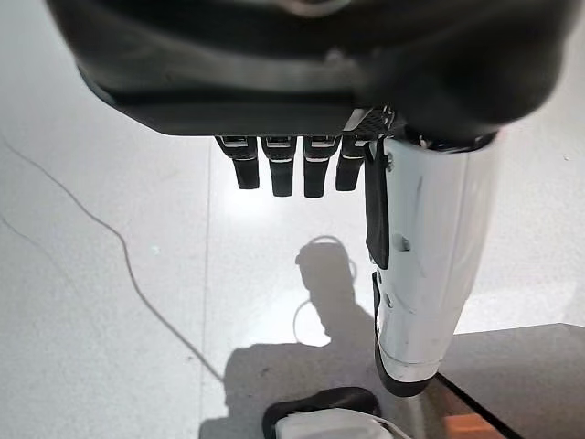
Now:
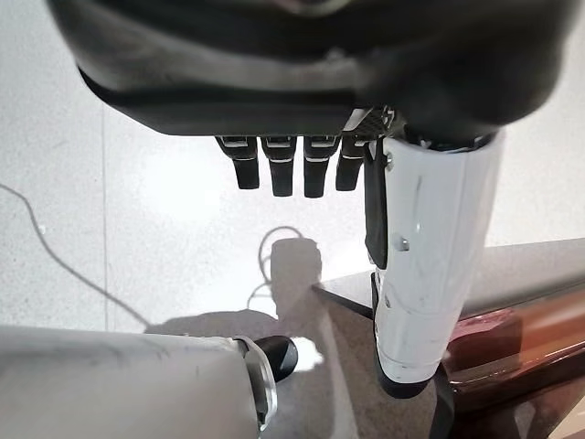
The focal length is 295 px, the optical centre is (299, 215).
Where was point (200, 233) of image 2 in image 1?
[289, 269]
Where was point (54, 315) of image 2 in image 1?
[161, 330]
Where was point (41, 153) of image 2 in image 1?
[158, 181]
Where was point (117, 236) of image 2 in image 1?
[216, 263]
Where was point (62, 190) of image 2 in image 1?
[174, 216]
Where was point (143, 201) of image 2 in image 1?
[240, 233]
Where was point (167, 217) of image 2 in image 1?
[260, 250]
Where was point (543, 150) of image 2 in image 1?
out of view
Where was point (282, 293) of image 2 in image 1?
[367, 342]
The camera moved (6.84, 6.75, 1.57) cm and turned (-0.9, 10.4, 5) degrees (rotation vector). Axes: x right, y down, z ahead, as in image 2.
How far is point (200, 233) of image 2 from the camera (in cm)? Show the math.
Match in image 1: (289, 269)
Lens distortion: small
Corrected for the turn = (289, 269) rotated by (0.9, -10.4, -5) degrees = (239, 268)
Disparity in x = 239 - 200 = 39 px
Pixels from centre = 239 - 299 = -60 px
Depth = (focal length * move right - pixels from centre * move ahead) / disparity = (295 * 6.84 - (-60) * 1.57) / 39 = (2017.8 - (-94.2)) / 39 = 2112 / 39 = 54.2 cm
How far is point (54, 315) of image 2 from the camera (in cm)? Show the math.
Match in image 1: (161, 330)
Lens distortion: small
Corrected for the turn = (161, 330) rotated by (0.9, -10.4, -5) degrees = (102, 352)
Disparity in x = 102 - 54 = 48 px
Pixels from centre = 102 - 299 = -197 px
Depth = (focal length * move right - pixels from centre * move ahead) / disparity = (295 * 6.84 - (-197) * 1.57) / 48 = (2017.8 - (-309.29)) / 48 = 2327.09 / 48 = 48.5 cm
